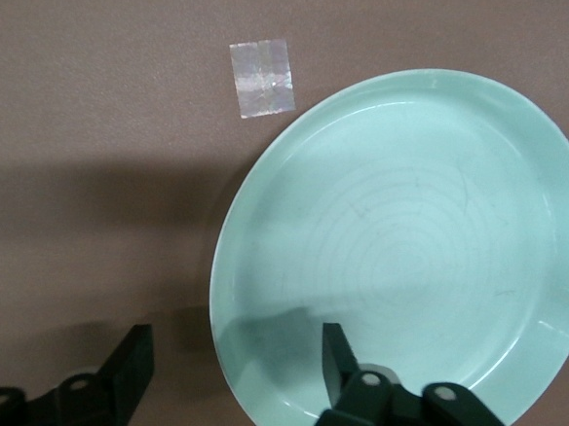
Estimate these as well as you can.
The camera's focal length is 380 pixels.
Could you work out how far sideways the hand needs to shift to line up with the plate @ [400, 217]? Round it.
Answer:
Approximately 7 centimeters right.
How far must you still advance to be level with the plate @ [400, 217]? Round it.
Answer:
Around 1 centimeter forward.
